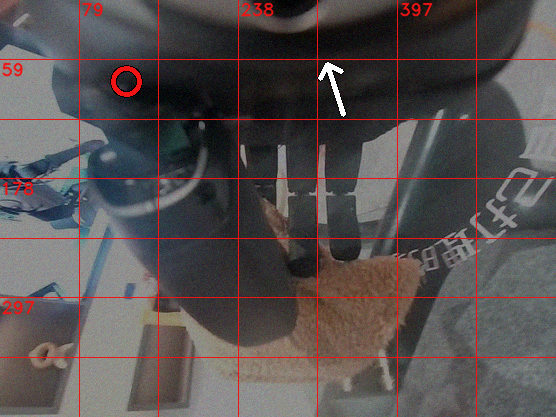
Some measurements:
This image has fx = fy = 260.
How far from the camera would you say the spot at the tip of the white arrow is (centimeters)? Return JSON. {"estimate_cm": 4.8}
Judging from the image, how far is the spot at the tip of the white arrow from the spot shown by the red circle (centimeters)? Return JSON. {"estimate_cm": 3.7}
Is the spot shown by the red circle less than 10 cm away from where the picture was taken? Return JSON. {"estimate": true}
